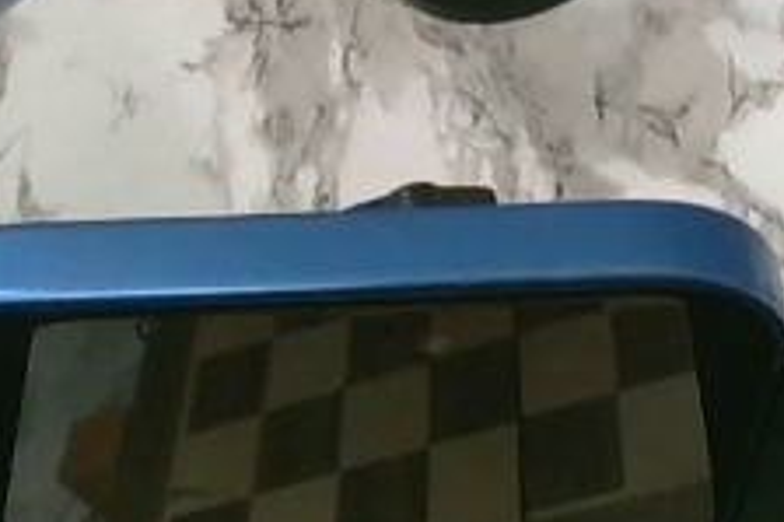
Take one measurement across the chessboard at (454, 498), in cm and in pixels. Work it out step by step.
Physical size ≈ 5.5 cm
Endpoints: (107, 517), (709, 485)
Size in the image = √((709 - 107)² + (517 - 485)²) = 603 px
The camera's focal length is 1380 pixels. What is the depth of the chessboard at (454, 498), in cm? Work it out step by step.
Depth = focal length · physical size / size in the image = 1380 · 5.5 / 603 = 12.6 cm
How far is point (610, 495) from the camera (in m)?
0.12
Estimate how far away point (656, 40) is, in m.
0.40
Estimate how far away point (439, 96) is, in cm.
43.2
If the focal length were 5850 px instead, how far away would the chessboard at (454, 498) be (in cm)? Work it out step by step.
Depth = focal length · physical size / size in the image = 5850 · 5.5 / 603 = 53.4 cm
